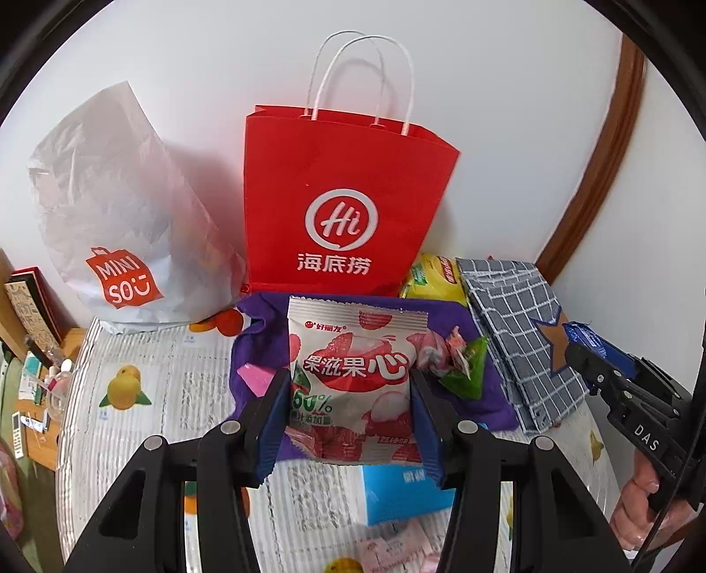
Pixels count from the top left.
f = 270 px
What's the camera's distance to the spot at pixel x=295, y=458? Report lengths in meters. 0.255 meters
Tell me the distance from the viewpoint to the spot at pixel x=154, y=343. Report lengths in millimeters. 306 millimeters
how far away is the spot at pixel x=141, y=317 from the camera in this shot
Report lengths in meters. 0.285 meters
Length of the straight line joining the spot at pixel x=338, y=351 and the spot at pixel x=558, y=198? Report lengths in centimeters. 66.0 centimeters
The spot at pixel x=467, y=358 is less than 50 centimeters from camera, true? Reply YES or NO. YES
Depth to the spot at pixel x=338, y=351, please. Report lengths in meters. 0.113 meters
